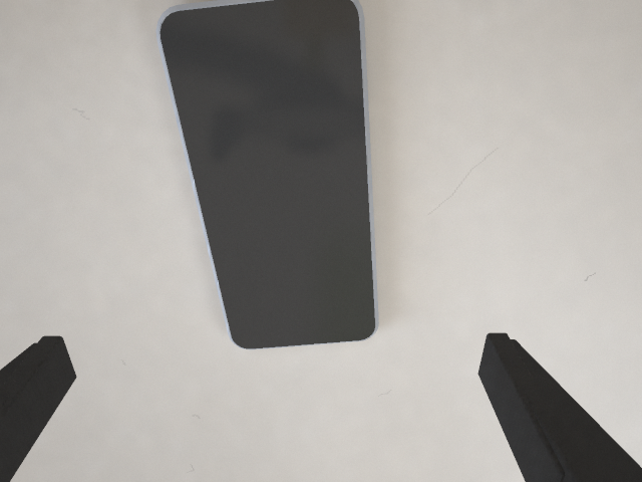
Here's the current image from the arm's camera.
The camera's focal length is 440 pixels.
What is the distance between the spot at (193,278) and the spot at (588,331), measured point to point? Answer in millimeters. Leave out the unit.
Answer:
204
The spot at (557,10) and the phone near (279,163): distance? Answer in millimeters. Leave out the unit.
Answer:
118
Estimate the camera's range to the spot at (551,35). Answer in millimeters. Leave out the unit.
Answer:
168
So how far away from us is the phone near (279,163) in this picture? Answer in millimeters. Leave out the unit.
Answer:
181
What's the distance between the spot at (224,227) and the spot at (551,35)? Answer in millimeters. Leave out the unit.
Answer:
150
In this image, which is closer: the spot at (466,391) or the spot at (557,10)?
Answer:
spot at (557,10)
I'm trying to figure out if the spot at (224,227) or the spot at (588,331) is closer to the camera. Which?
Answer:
spot at (224,227)
